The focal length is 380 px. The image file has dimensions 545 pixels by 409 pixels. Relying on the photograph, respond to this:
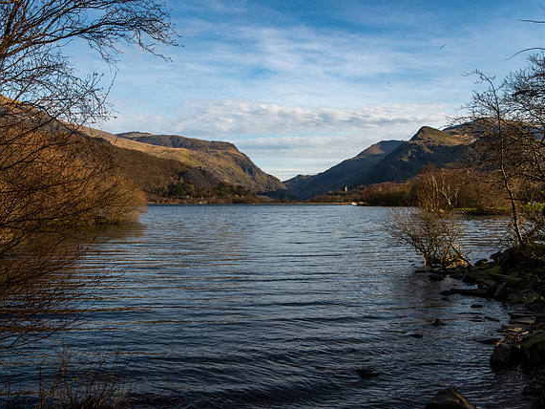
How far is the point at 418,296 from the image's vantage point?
1724 cm

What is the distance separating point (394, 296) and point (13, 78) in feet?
52.7

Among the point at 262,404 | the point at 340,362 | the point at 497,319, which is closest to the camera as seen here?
the point at 262,404

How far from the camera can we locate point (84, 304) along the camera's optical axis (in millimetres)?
16077

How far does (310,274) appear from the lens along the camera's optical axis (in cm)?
2304

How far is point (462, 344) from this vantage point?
11.0 m

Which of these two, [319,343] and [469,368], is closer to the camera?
[469,368]

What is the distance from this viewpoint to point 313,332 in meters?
12.5

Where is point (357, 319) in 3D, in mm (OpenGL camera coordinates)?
(3142, -4249, -13852)

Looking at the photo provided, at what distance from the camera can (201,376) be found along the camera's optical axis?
9338 millimetres

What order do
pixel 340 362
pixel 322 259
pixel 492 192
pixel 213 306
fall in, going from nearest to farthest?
pixel 340 362 < pixel 213 306 < pixel 492 192 < pixel 322 259

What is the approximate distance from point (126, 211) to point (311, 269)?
42.3m

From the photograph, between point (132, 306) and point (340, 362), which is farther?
point (132, 306)

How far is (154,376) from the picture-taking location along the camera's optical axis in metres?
9.28

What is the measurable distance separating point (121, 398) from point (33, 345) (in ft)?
21.4

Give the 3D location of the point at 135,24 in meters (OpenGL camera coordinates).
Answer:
(-2.52, 3.31, -7.04)

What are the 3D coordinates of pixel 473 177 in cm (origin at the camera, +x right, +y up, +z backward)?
(1014, 137, -1869)

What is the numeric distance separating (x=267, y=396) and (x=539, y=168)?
14.9 meters

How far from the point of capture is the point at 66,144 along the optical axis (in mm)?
6543

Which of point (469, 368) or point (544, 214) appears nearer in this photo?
point (469, 368)

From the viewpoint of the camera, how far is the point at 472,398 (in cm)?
775

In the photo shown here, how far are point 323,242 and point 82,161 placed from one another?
118 ft

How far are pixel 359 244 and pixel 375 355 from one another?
97.6ft
